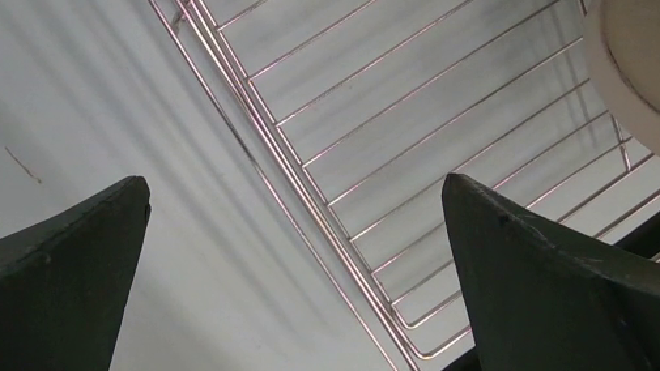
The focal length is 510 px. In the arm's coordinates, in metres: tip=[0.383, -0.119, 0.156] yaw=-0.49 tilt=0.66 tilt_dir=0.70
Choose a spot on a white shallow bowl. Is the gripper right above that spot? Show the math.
White shallow bowl: pixel (648, 43)
Spot straight below the gripper: (226, 91)
Gap right in the image ≈ 0.211 m
Gap up in the image ≈ 0.025 m
Image right, in the arm's axes = (cos(yaw), sin(yaw)) = (cos(-0.49), sin(-0.49)) = (0.882, -0.471)
Image up, in the arm's axes = (-sin(yaw), cos(yaw)) = (0.471, 0.882)
Move = gap right × image right + gap up × image up = 0.211 × (0.882, -0.471) + 0.025 × (0.471, 0.882) = (0.198, -0.077) m
Target = tip + move = (0.383, -0.119) + (0.198, -0.077) = (0.581, -0.196) m
Length of the move = √(0.198² + (-0.077)²) = 0.212 m
Lined up (within 0.02 m)? 0.212 ≥ 0.02, so no
